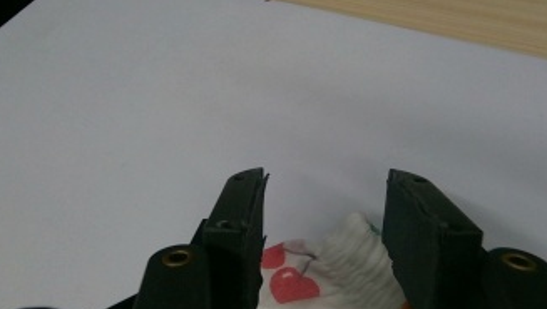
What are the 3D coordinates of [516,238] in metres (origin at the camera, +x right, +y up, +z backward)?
(0.079, -0.027, -0.113)

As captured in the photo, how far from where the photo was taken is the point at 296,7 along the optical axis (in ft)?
0.691

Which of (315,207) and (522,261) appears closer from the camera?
(522,261)

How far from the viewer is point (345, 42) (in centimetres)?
18.4

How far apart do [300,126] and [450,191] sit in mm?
68

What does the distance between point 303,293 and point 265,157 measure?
63 millimetres

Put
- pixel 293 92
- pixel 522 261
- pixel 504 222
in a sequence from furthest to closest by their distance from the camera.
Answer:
pixel 293 92, pixel 504 222, pixel 522 261

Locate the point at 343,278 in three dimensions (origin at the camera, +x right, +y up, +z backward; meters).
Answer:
(0.022, -0.039, -0.111)

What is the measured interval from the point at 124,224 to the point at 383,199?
0.109 meters

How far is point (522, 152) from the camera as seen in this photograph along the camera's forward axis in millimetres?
128

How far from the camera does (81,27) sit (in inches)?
10.33

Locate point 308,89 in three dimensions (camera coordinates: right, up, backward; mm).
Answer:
(17, 31, -173)

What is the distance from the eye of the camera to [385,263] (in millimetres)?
105

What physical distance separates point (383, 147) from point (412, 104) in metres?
0.025

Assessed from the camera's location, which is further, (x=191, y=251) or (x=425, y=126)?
(x=425, y=126)

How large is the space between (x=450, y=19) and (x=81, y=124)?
0.215m

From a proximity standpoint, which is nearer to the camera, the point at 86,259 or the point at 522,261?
the point at 522,261

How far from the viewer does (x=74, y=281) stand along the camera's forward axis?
149 millimetres

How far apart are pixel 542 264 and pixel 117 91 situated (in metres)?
0.211

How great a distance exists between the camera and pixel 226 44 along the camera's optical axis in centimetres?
20.9

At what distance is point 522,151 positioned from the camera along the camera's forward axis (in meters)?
0.128

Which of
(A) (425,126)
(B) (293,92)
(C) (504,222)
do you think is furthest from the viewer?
(B) (293,92)

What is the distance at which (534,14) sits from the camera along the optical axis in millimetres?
190
